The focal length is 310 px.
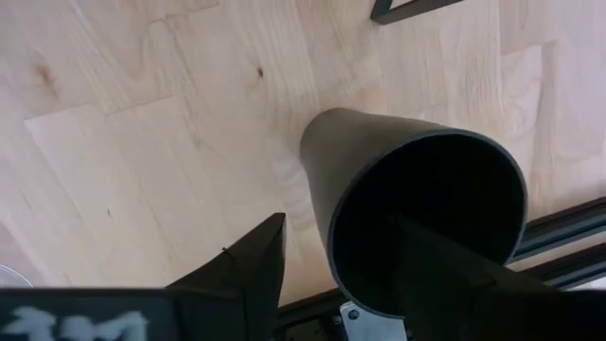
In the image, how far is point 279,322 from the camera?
25.8cm

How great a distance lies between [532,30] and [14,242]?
40.6 centimetres

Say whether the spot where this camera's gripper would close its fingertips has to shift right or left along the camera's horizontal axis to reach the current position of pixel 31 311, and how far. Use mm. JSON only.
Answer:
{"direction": "left", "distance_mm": 42}

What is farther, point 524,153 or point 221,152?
point 524,153

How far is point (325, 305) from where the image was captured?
263 mm

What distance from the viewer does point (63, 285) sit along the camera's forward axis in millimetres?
228

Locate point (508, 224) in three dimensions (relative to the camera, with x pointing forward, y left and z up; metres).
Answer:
(0.118, -0.080, -0.020)

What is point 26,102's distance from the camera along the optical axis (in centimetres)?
18.7

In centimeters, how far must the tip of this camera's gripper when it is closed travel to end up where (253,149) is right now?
12.7

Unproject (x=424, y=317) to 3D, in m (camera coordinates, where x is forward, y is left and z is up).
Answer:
(0.077, -0.030, -0.036)

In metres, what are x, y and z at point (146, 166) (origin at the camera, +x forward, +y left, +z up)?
(0.212, 0.110, 0.005)

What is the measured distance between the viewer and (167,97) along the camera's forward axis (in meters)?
0.200

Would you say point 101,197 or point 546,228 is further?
point 546,228

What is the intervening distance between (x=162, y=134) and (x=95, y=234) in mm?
91

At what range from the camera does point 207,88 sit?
202 mm

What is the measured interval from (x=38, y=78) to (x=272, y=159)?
0.497 ft

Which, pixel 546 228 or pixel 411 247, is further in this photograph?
pixel 546 228

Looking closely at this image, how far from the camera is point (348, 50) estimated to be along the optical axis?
0.210 m

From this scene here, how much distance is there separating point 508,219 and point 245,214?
6.80 inches

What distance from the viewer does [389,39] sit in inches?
8.36

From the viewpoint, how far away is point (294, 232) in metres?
0.249

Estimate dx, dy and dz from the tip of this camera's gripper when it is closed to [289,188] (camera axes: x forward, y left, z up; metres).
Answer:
(0.127, 0.022, 0.007)

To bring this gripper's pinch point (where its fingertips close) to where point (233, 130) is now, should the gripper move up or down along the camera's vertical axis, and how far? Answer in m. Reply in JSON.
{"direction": "up", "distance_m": 0.049}

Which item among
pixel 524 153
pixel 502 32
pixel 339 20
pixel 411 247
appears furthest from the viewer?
pixel 524 153

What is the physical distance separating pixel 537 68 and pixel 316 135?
19.4 centimetres

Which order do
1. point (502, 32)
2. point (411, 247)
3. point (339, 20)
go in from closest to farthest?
point (411, 247)
point (339, 20)
point (502, 32)

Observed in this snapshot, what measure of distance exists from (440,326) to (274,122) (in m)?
0.172
